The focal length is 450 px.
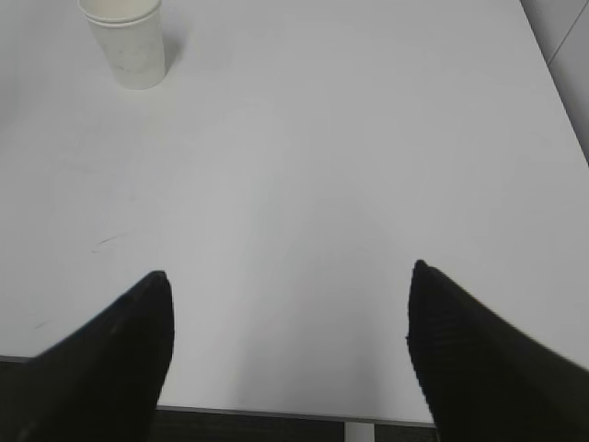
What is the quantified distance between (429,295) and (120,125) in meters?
0.407

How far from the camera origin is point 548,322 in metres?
0.359

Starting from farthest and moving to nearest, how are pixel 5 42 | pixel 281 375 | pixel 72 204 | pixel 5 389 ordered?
pixel 5 42 > pixel 72 204 > pixel 281 375 > pixel 5 389

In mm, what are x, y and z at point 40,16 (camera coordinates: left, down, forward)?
(298, -219, 529)

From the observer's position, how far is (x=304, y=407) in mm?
311

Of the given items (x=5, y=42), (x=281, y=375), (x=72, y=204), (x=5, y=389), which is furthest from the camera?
(x=5, y=42)

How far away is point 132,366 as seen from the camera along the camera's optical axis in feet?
0.302

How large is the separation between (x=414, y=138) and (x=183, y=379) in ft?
1.023

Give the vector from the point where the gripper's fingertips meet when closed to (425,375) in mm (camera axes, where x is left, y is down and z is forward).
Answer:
(-32, 16, -12)

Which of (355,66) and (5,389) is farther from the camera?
(355,66)

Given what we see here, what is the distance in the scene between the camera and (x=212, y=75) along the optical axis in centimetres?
49.5

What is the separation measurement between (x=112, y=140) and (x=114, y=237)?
0.108m

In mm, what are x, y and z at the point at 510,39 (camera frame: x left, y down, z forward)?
(-269, -208, 573)

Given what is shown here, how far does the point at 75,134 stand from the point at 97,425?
1.351 feet

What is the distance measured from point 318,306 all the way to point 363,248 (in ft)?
0.219

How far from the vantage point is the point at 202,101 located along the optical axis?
18.53 inches

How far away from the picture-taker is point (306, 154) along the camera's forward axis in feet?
1.445

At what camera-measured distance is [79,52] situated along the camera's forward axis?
1.635 ft

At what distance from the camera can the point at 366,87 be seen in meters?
0.502

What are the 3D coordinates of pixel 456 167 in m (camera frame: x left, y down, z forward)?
(-0.157, -0.037, 0.445)

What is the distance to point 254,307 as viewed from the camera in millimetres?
349

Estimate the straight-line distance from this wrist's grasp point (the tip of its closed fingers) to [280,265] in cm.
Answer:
25.1

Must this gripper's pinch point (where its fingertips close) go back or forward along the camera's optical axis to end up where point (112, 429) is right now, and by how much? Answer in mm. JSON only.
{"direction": "back", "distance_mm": 39}

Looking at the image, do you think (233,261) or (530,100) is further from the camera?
(530,100)

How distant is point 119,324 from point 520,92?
0.536 metres

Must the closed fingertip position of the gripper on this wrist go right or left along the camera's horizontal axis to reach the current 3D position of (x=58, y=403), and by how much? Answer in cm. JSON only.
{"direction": "left", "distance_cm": 3.3}

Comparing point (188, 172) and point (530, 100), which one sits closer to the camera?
point (188, 172)
